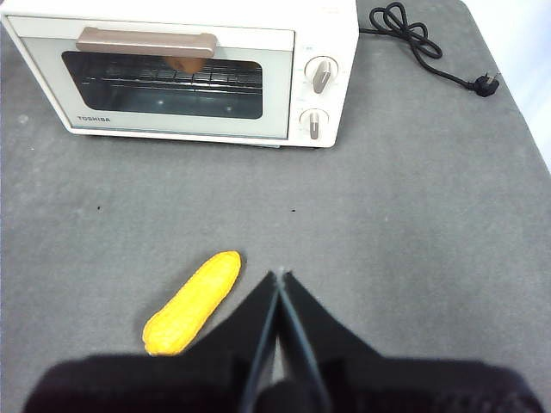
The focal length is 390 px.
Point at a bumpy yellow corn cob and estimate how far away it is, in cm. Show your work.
Position in the image: (175, 326)
Edge pixels: (180, 290), (208, 317)
Span in pixels = sqrt((208 - 180)^2 + (317 - 290)^2) = 39 px
Physical span ≈ 4.0 cm
Depth = focal length * physical span / span in pixels = 390 * 4.0 / 39 = 40.0 cm
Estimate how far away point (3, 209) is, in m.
0.48
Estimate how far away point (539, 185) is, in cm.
55.0
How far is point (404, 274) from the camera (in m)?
0.47
